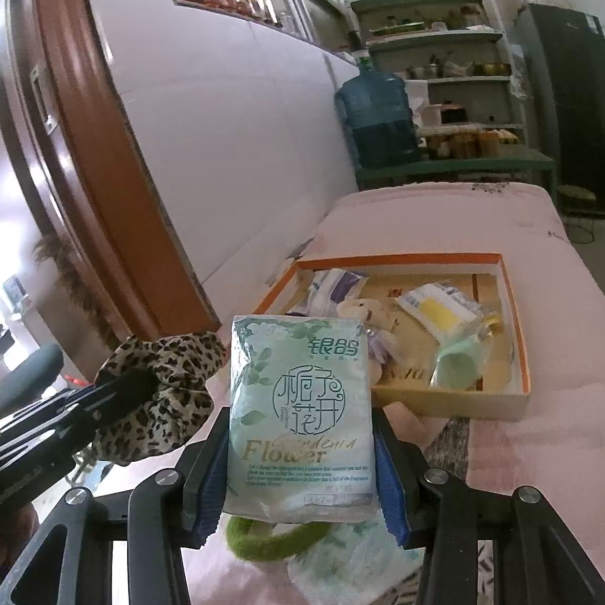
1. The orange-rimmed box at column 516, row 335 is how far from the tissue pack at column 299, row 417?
About 24.7 cm.
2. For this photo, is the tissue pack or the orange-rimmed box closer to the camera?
The tissue pack.
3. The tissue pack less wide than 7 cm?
Yes.
